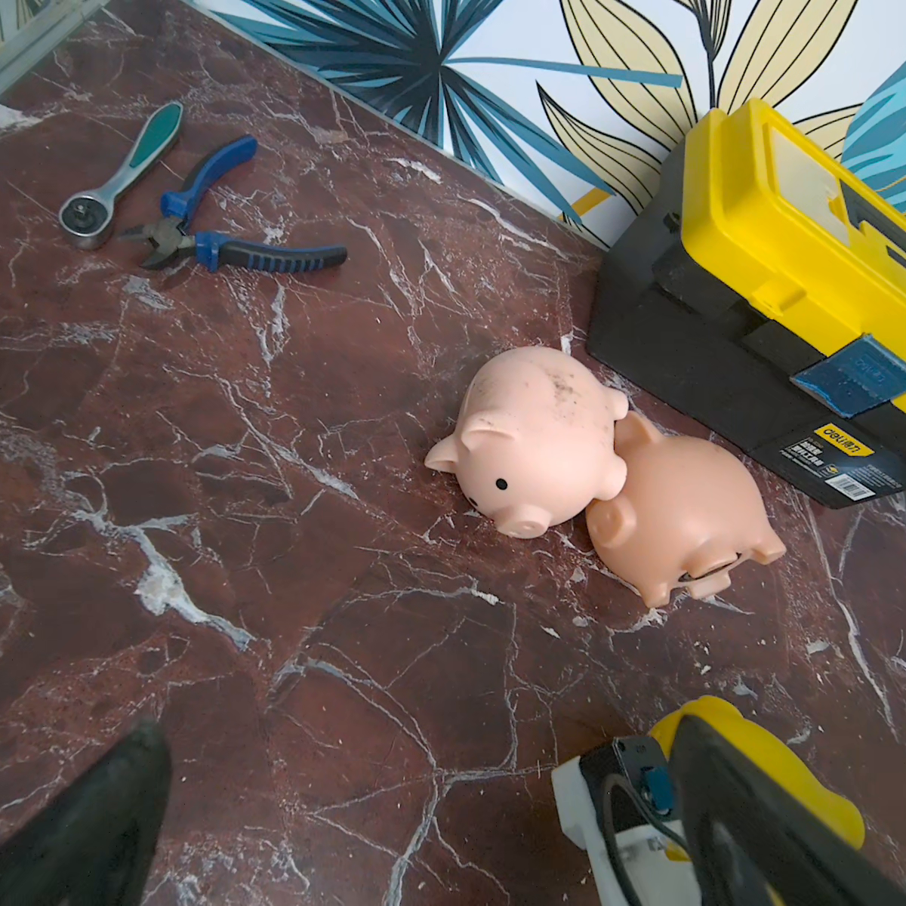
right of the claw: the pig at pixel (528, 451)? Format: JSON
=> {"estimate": true}
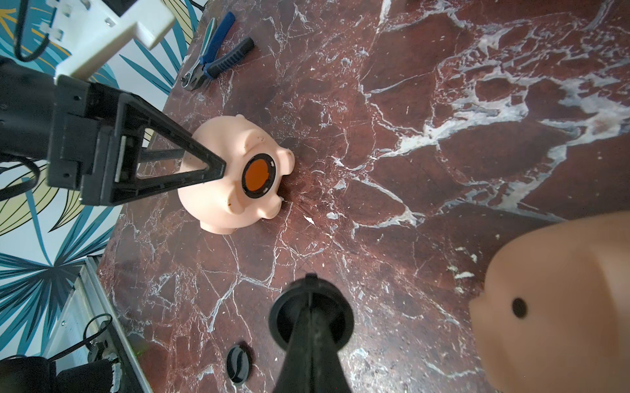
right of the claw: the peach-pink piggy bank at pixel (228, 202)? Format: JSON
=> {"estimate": false}
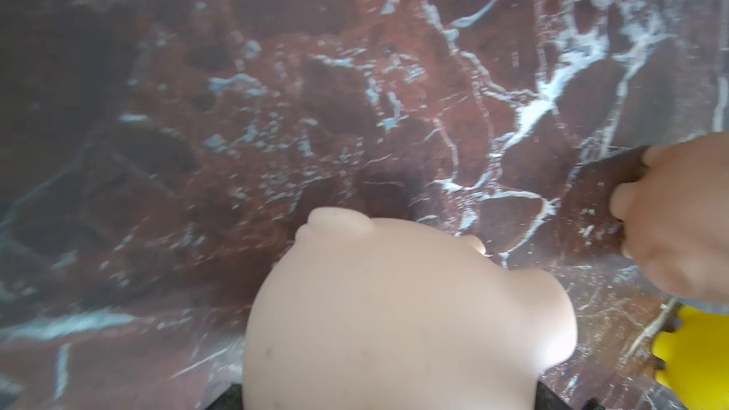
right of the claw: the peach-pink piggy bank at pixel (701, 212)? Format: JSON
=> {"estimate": true}
